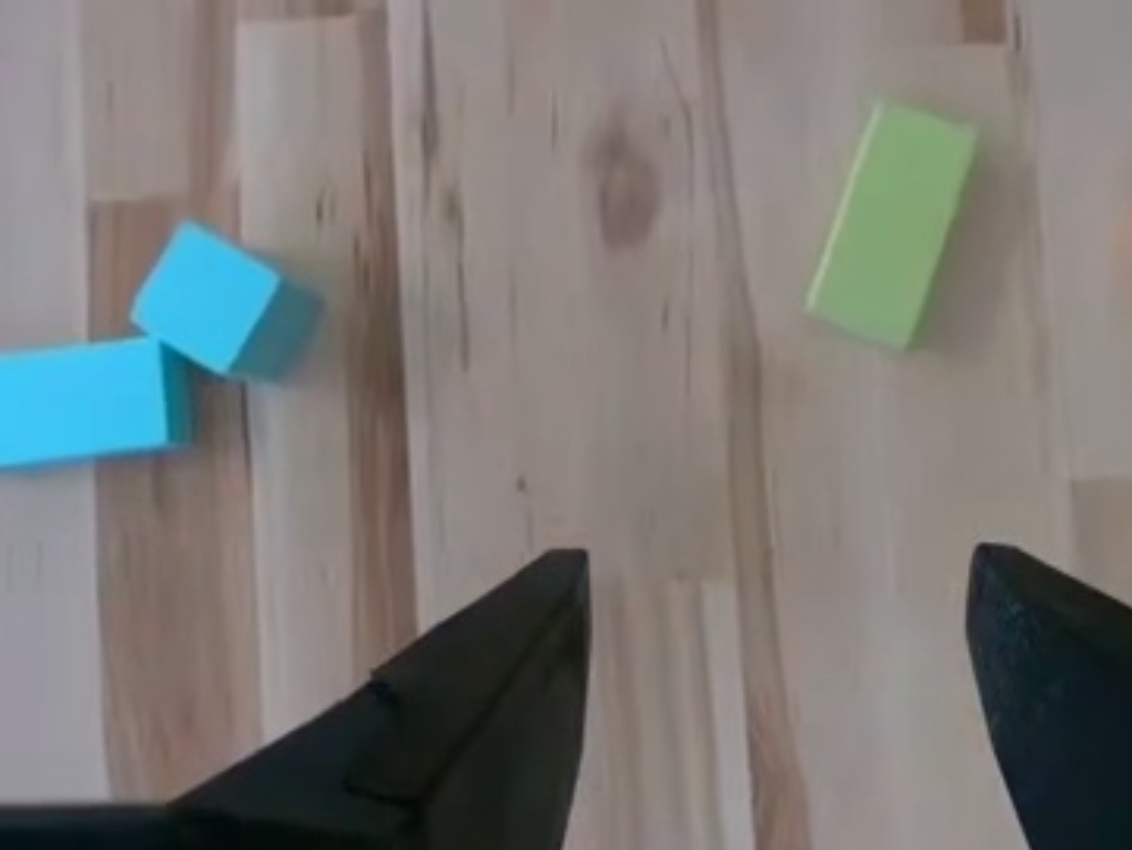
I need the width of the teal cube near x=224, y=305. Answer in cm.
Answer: 4.2
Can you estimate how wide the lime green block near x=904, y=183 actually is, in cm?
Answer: 2.9
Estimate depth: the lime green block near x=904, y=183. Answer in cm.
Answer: 27.2
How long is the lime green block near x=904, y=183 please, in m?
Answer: 0.062
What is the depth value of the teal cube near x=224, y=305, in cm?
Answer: 25.3
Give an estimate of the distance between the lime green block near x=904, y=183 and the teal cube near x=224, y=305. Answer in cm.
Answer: 17.9
